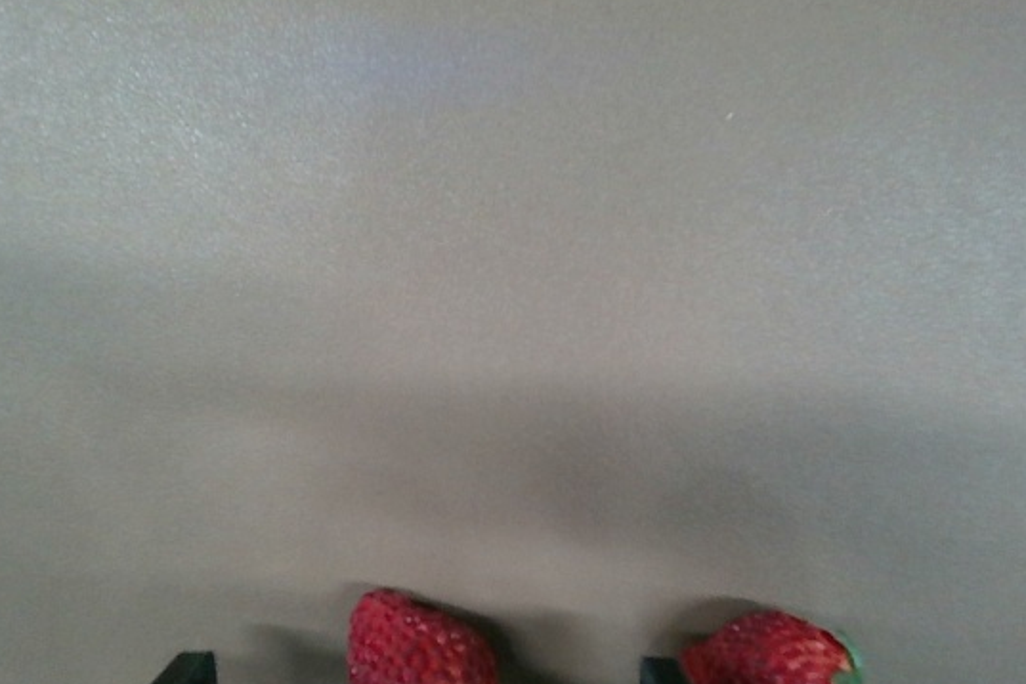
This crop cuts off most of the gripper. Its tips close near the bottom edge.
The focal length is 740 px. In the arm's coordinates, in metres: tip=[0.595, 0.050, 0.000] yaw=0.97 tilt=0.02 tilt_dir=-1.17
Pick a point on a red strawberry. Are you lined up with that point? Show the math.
Red strawberry: at (774, 679)
Going straight down, the gripper lands at: (435, 675)
Offset right in the image ≈ 0.068 m
Offset up in the image ≈ 0.007 m
Image right, in the arm's axes = (cos(yaw), sin(yaw)) = (cos(0.97), sin(0.97)) = (0.565, 0.825)
Image up, in the arm's axes = (-sin(yaw), cos(yaw)) = (-0.825, 0.565)
Move = offset right × image right + offset up × image up = 0.068 × (0.565, 0.825) + 0.007 × (-0.825, 0.565) = (0.033, 0.060) m
Target = tip + move = (0.595, 0.050) + (0.033, 0.060) = (0.628, 0.110) m
Distance to move = √(0.033² + 0.060²) = 0.068 m
Lined up (within 0.02 m)? 0.068 ≥ 0.02, so no
